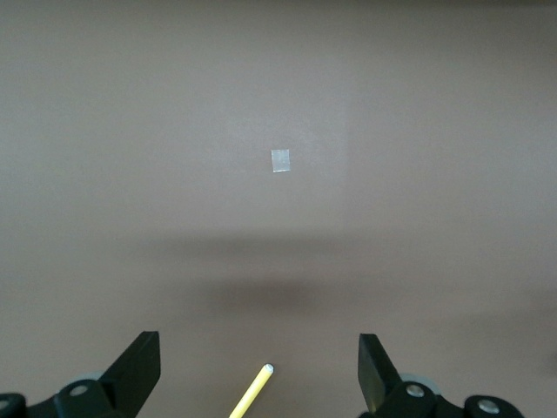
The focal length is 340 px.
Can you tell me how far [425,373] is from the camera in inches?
19.72

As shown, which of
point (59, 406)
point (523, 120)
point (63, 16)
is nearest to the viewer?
point (59, 406)

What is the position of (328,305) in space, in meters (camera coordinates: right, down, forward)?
(0.068, 0.133, 0.486)

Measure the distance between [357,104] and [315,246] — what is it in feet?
0.67

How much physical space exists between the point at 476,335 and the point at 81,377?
0.58m

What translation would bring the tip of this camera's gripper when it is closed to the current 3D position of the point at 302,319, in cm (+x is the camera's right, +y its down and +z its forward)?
(4.1, 9.1, 32.2)

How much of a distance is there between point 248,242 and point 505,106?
0.41 metres

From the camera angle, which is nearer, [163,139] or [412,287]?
[163,139]

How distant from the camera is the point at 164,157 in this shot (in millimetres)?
458

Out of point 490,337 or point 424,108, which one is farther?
point 490,337

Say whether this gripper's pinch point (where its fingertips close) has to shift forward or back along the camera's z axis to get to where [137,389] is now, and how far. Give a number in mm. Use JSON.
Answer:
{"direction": "back", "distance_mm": 37}

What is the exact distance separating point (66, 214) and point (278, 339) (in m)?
0.34

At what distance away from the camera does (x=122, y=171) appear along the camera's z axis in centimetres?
45.8

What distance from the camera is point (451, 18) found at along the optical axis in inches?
17.75

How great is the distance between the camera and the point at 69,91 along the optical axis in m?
0.45

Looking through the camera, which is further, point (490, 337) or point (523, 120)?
point (490, 337)

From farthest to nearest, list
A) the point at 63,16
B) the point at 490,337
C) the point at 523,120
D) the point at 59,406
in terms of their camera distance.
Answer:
the point at 490,337
the point at 523,120
the point at 63,16
the point at 59,406

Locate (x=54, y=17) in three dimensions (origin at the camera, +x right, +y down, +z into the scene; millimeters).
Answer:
(-294, -253, 435)

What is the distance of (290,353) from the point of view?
491mm

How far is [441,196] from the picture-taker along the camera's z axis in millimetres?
475

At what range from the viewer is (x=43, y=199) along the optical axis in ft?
1.50

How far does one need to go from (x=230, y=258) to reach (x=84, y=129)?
0.26 m

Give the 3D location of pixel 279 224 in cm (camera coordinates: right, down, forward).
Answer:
(-0.2, 1.6, 47.2)

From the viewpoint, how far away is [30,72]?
1.447 feet

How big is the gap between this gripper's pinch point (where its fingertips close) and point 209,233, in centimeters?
32.0

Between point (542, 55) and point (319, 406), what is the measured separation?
0.59 m

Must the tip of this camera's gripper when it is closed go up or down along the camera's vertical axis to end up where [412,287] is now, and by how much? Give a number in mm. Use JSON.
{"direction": "down", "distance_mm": 46}
